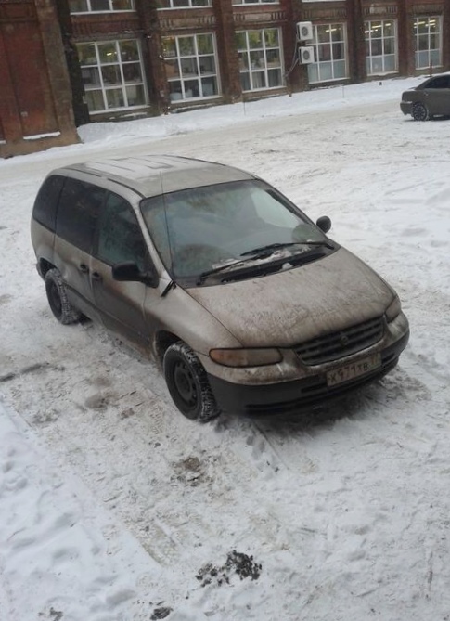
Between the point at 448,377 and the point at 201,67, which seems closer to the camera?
the point at 448,377

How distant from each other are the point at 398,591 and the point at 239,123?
24.4 m

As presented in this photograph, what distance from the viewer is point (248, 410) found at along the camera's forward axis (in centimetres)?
403

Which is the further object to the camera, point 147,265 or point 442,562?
point 147,265

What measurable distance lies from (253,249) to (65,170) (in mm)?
2918

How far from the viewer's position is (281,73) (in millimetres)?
32719

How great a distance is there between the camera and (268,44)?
31906 millimetres

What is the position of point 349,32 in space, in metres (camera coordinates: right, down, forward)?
(7.29, -16.32, 34.66)

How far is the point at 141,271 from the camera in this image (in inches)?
188

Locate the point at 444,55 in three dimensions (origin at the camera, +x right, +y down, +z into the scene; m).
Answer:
(14.67, -17.02, 39.44)

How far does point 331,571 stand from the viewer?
3107mm

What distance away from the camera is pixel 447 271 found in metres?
6.87

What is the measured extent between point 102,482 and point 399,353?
7.76 ft

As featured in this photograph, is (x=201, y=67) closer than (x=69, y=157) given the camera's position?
No

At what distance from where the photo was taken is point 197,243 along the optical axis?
480cm

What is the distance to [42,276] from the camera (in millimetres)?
7020

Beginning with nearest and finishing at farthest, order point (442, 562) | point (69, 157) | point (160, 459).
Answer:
point (442, 562) → point (160, 459) → point (69, 157)

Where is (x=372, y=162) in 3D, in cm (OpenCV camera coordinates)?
(322, -322, 1292)

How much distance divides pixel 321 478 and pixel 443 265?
4.17m

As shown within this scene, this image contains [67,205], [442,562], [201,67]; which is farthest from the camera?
[201,67]

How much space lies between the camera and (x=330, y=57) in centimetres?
3444

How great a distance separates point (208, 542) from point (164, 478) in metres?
0.67

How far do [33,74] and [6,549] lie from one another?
77.4 feet
